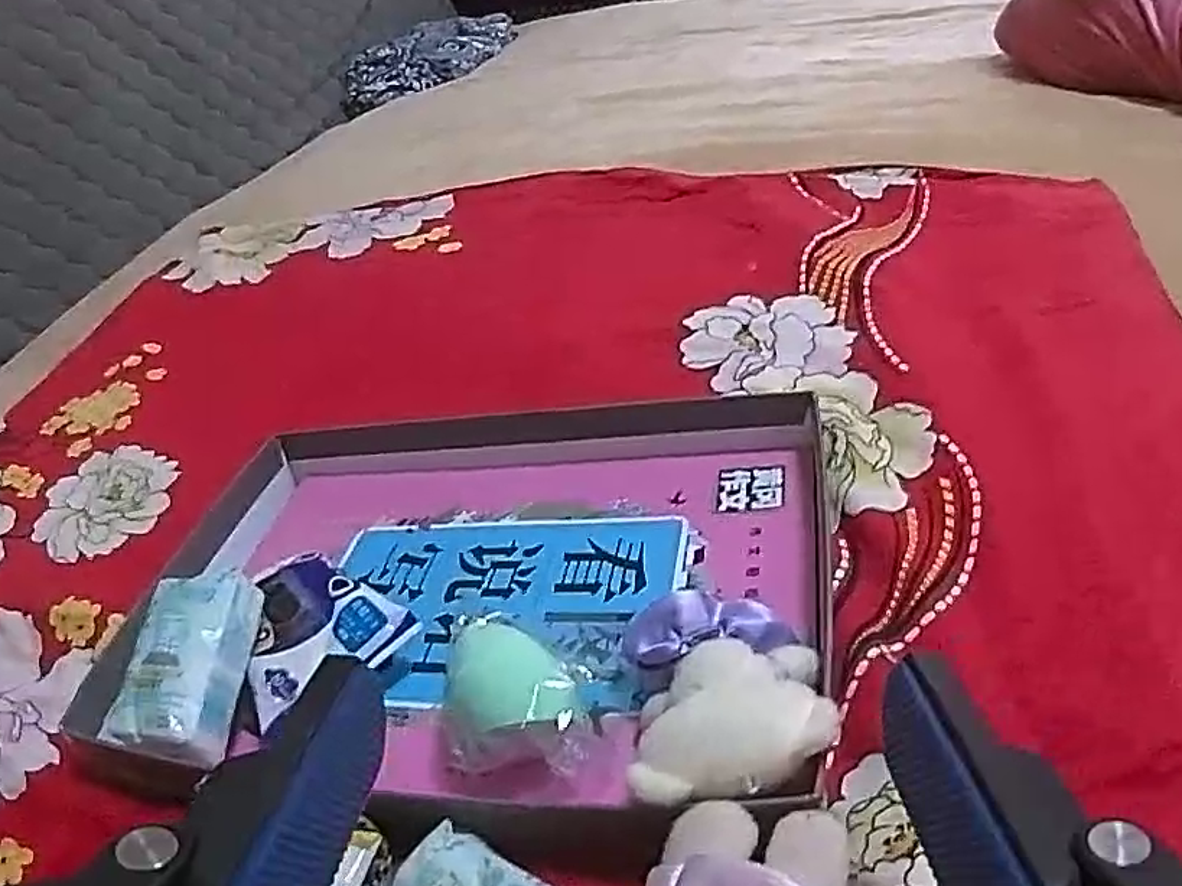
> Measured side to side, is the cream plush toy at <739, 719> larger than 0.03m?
yep
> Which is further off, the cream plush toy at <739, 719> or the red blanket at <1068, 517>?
the red blanket
